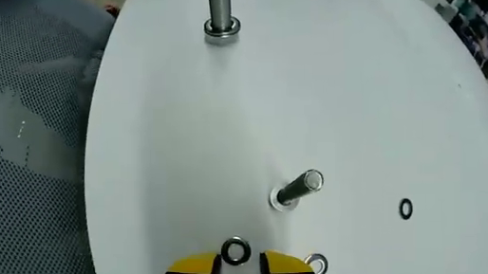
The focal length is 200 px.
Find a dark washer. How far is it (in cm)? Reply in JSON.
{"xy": [235, 251], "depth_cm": 12.8}
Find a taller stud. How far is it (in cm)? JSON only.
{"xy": [219, 7], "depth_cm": 13.9}
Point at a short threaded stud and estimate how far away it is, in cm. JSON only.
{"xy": [298, 188], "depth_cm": 8.8}
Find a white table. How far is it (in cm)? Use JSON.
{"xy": [341, 81], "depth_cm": 16.4}
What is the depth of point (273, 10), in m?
0.20
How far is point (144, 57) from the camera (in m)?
0.18
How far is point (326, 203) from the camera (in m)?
0.13
